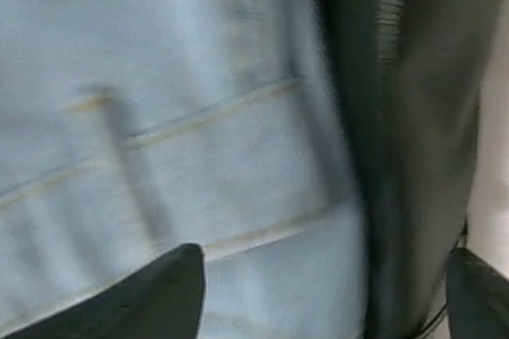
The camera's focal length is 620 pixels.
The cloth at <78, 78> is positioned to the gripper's left.
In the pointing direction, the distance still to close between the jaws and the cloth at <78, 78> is 7 centimeters.
